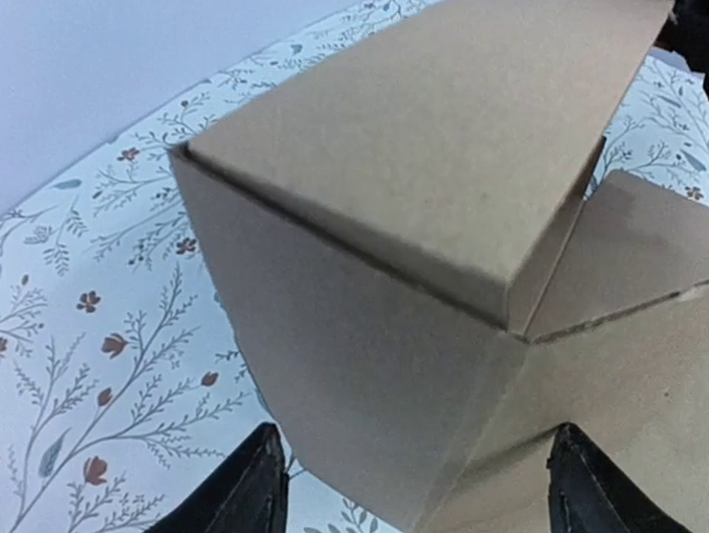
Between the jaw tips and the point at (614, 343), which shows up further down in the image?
the jaw tips
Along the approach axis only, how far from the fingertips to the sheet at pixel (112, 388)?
0.086 metres
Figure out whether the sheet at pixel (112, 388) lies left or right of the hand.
left
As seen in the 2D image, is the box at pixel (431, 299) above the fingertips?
yep
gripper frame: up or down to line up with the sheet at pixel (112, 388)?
down
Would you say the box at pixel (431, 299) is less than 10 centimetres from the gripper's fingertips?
yep
